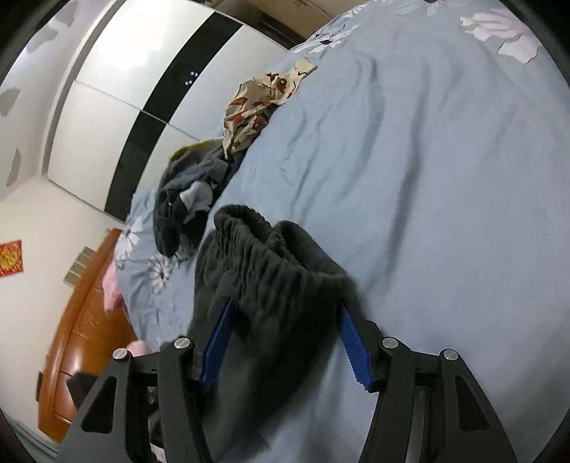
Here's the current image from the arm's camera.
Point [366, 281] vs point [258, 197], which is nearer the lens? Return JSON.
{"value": "point [366, 281]"}
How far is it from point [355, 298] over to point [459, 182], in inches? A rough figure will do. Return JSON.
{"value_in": 4}
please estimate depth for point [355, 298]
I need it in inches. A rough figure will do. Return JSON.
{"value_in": 5}
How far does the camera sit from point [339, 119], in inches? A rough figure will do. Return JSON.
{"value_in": 9}
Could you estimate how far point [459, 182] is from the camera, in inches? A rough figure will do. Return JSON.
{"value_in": 4}
